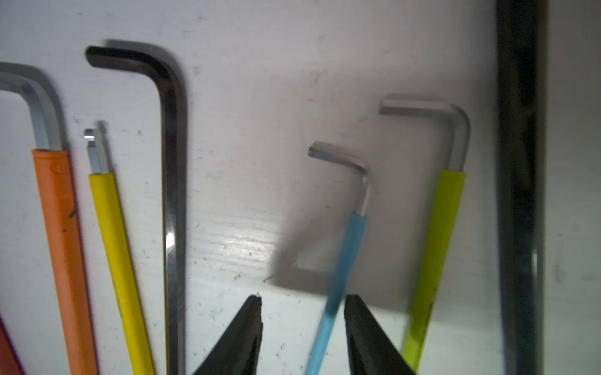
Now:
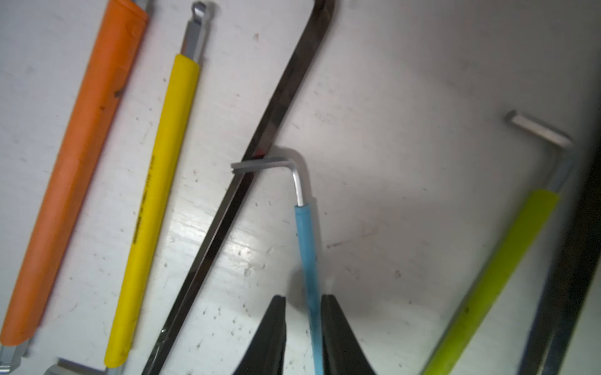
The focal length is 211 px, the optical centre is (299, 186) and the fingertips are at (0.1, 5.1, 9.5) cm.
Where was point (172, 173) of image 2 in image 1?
[128, 258]
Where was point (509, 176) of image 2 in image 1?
[410, 162]
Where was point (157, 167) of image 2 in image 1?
[113, 260]
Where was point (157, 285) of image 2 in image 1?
[156, 340]
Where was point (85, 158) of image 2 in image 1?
[71, 268]
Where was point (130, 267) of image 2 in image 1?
[128, 334]
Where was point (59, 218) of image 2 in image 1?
[74, 312]
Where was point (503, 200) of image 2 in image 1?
[414, 189]
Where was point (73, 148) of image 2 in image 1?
[59, 265]
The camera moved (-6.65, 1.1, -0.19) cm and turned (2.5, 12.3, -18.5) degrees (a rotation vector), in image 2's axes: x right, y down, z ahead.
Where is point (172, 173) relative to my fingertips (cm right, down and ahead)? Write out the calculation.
Match in image 1: (128, 258)
Lens distortion: small
Corrected for the turn = (128, 258) rotated by (-2.5, -12.3, 18.5) degrees = (11, 206)
Disparity in x = 11 - 172 = -161 px
Pixels from centre = 11 - 299 = -288 px
Depth = (focal length * move right - pixels from centre * move ahead) / disparity = (211 * (-6.65) - (-288) * (-0.19)) / (-161) = (-1403.15 - 54.72) / (-161) = -1457.87 / (-161) = 9.1 cm
Right of the camera = (x - centre x) * depth / focal length = (172 - 299) * 9.1 / 211 = -5.5 cm
Down from the camera = (y - centre y) * depth / focal length = (173 - 186) * 9.1 / 211 = -0.6 cm
From the fingertips = (right, down, depth) - fingertips = (-5.5, -0.6, 9.1) - (0.1, 5.1, 9.5) = (-5.6, -5.7, -0.4) cm
Between the fingers? no
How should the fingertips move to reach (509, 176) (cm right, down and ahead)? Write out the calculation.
Match in image 1: (410, 162)
Lens distortion: small
Corrected for the turn = (410, 162) rotated by (-2.5, -12.3, 18.5) degrees = (358, 199)
Disparity in x = 358 - 509 = -151 px
Pixels from centre = 358 - 299 = 59 px
Depth = (focal length * move right - pixels from centre * move ahead) / disparity = (211 * (-6.65) - 59 * (-0.19)) / (-151) = (-1403.15 - (-11.21)) / (-151) = -1391.94 / (-151) = 9.2 cm
Right of the camera = (x - centre x) * depth / focal length = (509 - 299) * 9.2 / 211 = 9.2 cm
Down from the camera = (y - centre y) * depth / focal length = (176 - 186) * 9.2 / 211 = -0.4 cm
From the fingertips = (right, down, depth) - fingertips = (9.2, -0.4, 9.2) - (0.1, 5.1, 9.5) = (9.1, -5.5, -0.3) cm
Between the fingers? no
